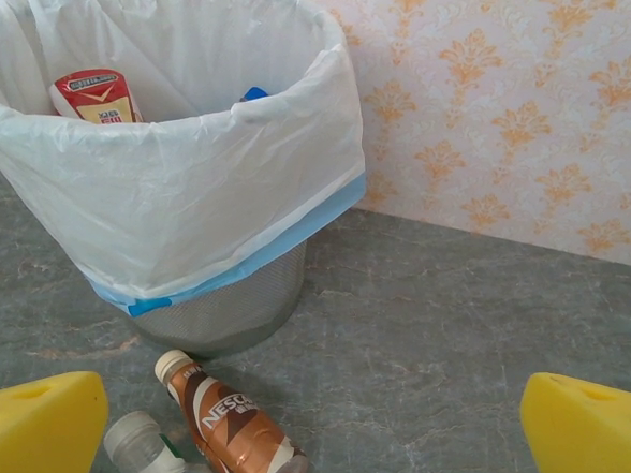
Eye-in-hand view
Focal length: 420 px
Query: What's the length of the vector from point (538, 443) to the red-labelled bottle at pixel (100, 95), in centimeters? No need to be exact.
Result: 37cm.
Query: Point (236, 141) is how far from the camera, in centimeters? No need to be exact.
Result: 23cm.
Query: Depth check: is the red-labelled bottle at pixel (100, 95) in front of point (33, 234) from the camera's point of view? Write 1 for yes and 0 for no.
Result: 1
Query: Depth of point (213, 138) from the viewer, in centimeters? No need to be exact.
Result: 22cm.
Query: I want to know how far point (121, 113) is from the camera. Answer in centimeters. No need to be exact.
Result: 34cm.
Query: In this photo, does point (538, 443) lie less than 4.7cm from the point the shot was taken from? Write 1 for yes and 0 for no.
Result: 0
